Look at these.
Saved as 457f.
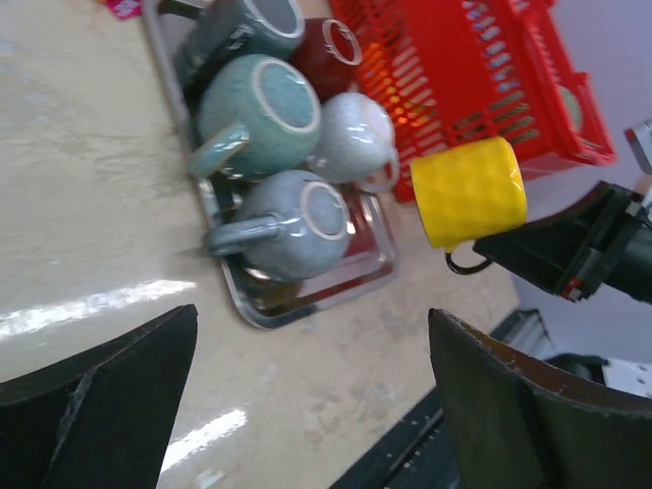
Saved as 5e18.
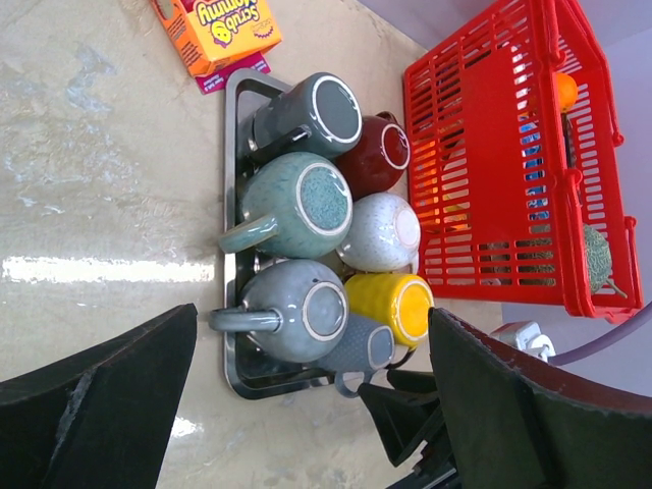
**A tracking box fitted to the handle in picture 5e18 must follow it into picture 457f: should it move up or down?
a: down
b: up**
b

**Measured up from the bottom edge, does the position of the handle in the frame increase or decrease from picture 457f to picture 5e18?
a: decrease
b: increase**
a

